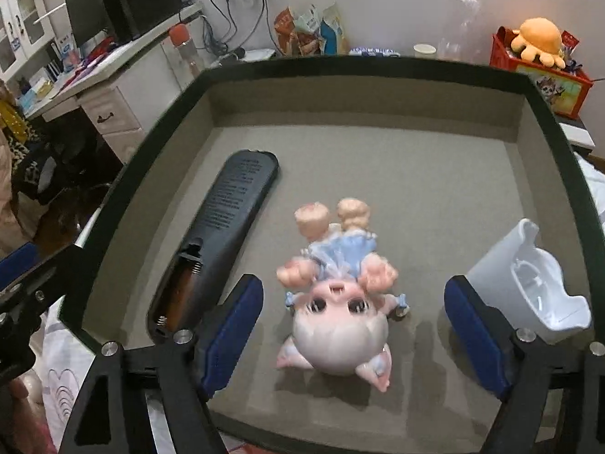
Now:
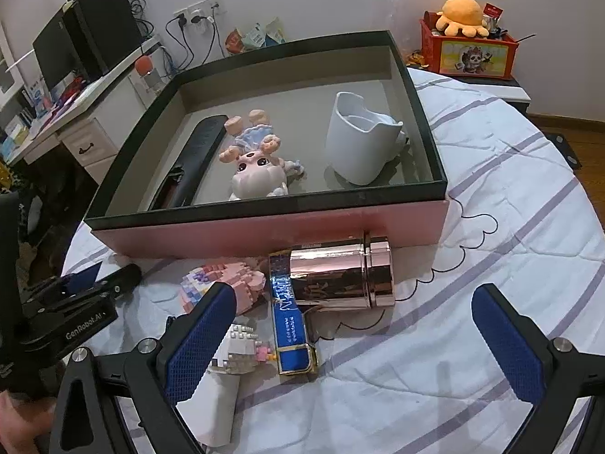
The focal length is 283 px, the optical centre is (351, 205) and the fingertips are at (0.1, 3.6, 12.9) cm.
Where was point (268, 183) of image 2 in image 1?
[366, 350]
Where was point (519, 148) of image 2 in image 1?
out of view
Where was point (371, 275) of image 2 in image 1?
out of view
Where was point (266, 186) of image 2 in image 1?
[361, 356]
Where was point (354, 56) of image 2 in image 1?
[465, 96]
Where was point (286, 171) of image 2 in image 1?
[388, 315]
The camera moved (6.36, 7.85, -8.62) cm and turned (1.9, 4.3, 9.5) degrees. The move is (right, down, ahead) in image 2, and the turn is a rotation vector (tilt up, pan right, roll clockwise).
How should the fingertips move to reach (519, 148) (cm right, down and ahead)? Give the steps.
Match in image 1: out of view, so can't triangulate
Depth by eye ≈ 22.1 cm
Right of the camera ≈ 15.2 cm
Down from the camera ≈ -5.2 cm
Offset = (right, down, depth) - fingertips = (15.2, -5.2, 22.1) - (0.1, 3.6, 12.9) = (15.1, -8.8, 9.2) cm
Would closing now pinch that exact spot? no
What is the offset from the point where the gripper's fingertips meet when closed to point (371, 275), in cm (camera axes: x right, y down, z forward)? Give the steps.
Match in image 1: out of view, so can't triangulate
Depth by eye ≈ 13.5 cm
Right of the camera = (x - centre x) · depth / focal length = (371 - 351) · 13.5 / 283 = 1.0 cm
Down from the camera = (y - centre y) · depth / focal length = (275 - 205) · 13.5 / 283 = 3.3 cm
Offset = (right, down, depth) - fingertips = (1.0, 3.3, 13.5) - (0.1, 3.6, 12.9) = (0.9, -0.3, 0.6) cm
Would closing now pinch that exact spot? maybe
